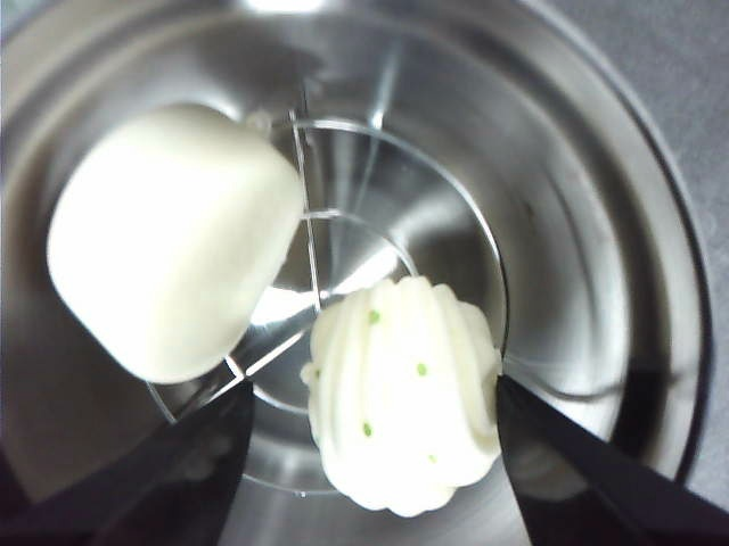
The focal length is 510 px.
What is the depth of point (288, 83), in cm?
15.1
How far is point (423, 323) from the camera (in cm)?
12.0
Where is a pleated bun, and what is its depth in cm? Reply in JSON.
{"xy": [406, 398], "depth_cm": 11.9}
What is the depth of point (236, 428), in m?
0.107
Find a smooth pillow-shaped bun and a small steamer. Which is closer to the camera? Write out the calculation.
Smooth pillow-shaped bun: pixel (171, 239), depth ≈ 10.5 cm
Small steamer: pixel (592, 228), depth ≈ 16.7 cm
Compare the depths: 10.5 < 16.7
Answer: smooth pillow-shaped bun
